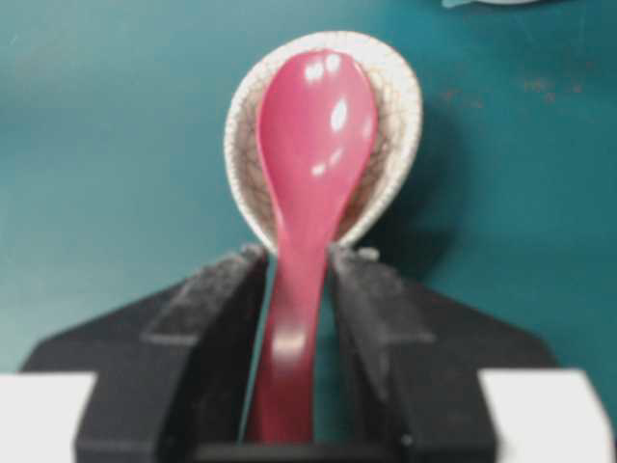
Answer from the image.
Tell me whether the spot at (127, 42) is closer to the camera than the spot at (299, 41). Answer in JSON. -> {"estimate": false}
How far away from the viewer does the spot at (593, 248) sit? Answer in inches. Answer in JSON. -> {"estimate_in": 7.5}
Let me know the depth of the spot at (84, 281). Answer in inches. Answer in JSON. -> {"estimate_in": 8.5}
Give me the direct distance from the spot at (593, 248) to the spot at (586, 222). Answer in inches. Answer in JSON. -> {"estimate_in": 0.4}
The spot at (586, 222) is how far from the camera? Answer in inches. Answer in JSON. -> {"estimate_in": 7.7}
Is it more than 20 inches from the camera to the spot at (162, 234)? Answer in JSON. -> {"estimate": false}
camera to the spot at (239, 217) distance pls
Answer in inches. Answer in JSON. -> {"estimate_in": 8.6}
